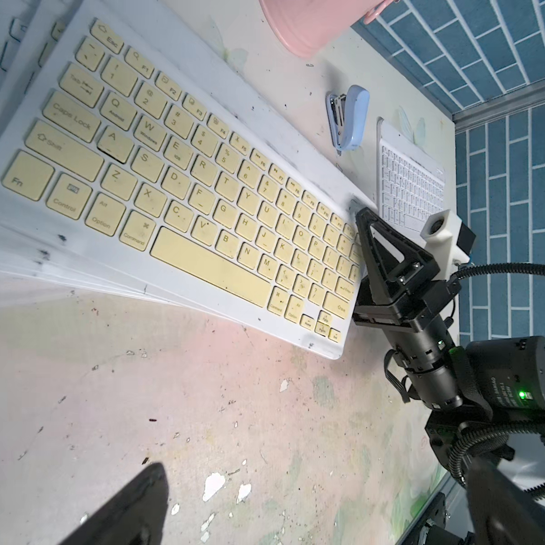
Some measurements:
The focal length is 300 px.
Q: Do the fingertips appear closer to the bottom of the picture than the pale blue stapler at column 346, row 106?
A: Yes.
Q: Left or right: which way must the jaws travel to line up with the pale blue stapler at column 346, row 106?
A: Right.
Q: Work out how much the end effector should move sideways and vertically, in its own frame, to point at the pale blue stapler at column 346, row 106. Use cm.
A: Right 3.2 centimeters and up 10.5 centimeters.
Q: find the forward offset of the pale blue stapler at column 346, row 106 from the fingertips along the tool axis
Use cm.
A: 32.1 centimeters.
